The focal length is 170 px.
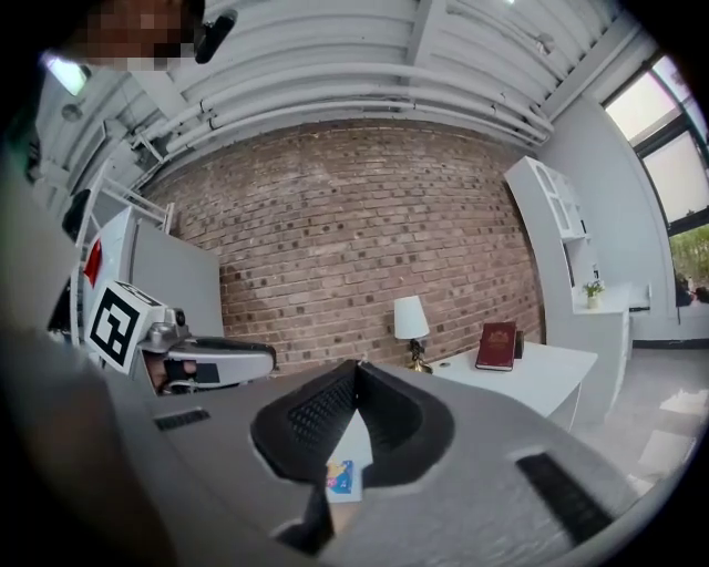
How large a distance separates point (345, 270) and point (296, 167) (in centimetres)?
77.8

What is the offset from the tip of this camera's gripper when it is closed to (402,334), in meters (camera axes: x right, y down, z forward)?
(0.201, 0.196, 0.584)

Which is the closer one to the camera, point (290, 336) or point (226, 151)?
point (290, 336)

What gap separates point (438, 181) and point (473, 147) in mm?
714

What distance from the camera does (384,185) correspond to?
97.2 centimetres

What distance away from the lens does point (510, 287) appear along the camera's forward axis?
92.3 centimetres

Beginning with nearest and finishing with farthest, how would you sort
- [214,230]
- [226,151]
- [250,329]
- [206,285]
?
[206,285] → [250,329] → [214,230] → [226,151]

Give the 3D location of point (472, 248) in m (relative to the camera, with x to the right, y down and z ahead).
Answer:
(0.732, -0.184, 0.943)

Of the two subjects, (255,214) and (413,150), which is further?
(413,150)

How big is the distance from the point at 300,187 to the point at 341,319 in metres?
0.82

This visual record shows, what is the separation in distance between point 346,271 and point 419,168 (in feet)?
2.91

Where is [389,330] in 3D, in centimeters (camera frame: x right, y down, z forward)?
(16.5, 27.6, 84.2)

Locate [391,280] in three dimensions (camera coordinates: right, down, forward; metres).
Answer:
(0.181, 0.017, 0.883)

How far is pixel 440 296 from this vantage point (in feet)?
2.90

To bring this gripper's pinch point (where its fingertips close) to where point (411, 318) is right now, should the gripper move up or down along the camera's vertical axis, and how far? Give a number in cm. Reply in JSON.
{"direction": "down", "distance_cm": 12.3}

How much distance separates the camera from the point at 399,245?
91.5 cm

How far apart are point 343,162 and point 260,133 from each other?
82.7 cm

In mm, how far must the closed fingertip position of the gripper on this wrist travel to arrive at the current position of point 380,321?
771

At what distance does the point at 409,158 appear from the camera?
3.355 feet

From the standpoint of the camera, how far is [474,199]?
39.61 inches

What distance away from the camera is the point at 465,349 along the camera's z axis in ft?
2.77

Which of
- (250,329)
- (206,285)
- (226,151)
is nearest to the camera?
(206,285)

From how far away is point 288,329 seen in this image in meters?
0.81

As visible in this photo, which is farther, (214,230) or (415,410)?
(214,230)

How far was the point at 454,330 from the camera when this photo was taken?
0.86 metres

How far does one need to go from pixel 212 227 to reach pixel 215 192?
29.6cm

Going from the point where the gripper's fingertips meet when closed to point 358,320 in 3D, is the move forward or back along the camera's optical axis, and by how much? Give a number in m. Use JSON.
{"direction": "forward", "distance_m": 0.735}
